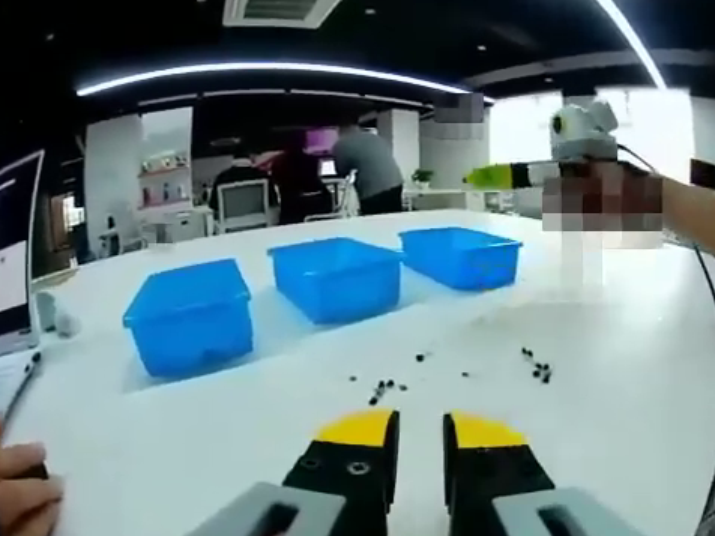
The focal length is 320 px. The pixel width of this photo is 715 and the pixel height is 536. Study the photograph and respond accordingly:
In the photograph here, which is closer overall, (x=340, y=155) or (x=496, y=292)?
(x=496, y=292)

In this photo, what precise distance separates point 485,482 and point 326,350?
0.213 meters

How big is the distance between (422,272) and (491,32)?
345.2 centimetres

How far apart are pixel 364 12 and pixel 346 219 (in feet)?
8.091

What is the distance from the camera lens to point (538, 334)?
25.5cm

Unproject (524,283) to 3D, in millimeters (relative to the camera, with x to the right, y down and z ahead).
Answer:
(230, 21, 393)

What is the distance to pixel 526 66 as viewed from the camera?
317.0cm

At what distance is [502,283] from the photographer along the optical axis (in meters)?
0.397

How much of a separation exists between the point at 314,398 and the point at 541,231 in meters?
0.817

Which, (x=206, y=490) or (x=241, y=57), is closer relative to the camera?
(x=206, y=490)

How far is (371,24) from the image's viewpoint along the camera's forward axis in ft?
8.169

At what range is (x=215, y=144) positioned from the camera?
4231 millimetres

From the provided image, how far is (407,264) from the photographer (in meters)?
0.498

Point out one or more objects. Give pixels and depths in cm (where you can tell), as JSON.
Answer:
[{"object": "pen", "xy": [20, 391]}, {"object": "white table", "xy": [616, 331], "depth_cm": 23.0}]

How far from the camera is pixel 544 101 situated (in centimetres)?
373.3

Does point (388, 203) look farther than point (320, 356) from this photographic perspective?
Yes

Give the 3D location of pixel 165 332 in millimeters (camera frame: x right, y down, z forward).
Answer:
(-162, 52, 226)

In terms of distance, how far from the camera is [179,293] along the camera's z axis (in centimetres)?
36.3
